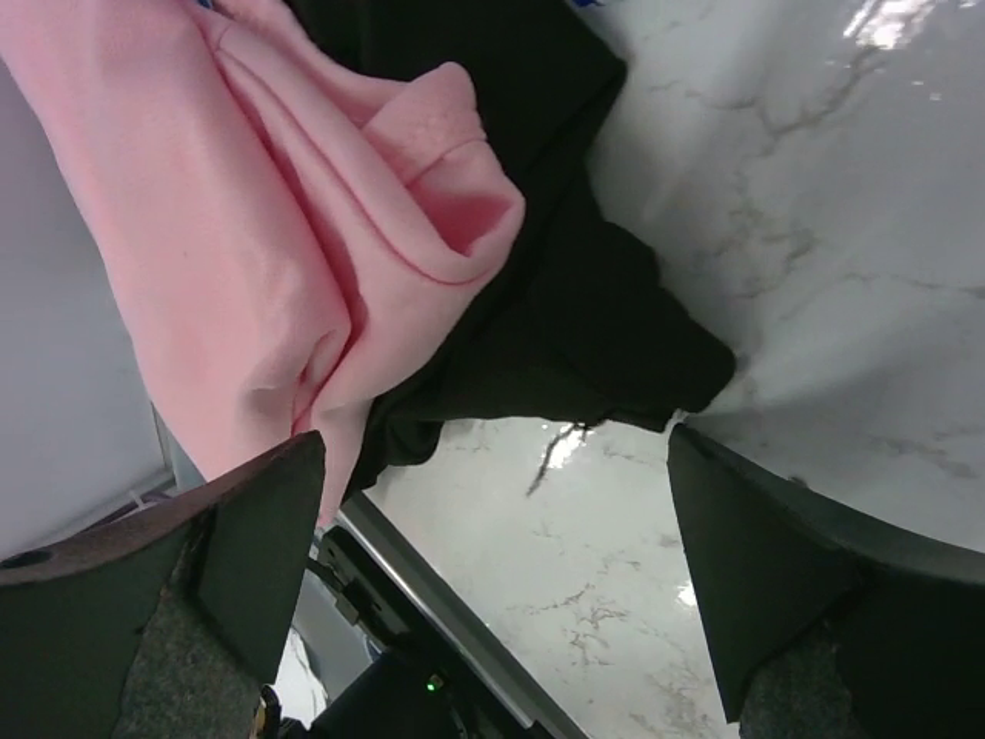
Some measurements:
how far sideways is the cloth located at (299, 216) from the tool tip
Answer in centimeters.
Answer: left: 4.1
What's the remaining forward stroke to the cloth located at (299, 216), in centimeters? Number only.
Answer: 2.6
